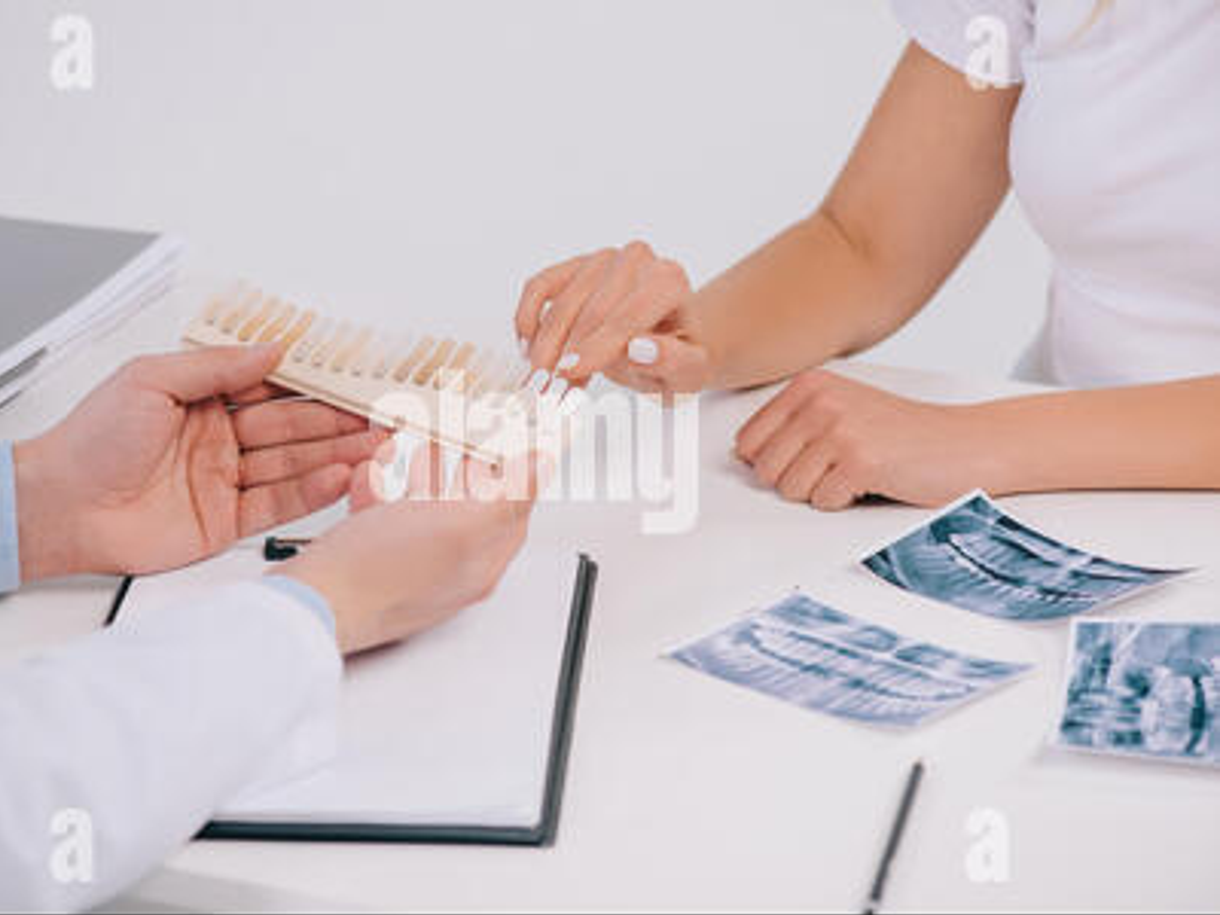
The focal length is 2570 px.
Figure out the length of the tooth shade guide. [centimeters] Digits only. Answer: 20.3
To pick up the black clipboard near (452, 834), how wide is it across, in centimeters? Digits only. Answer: 18.7
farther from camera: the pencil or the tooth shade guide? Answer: tooth shade guide
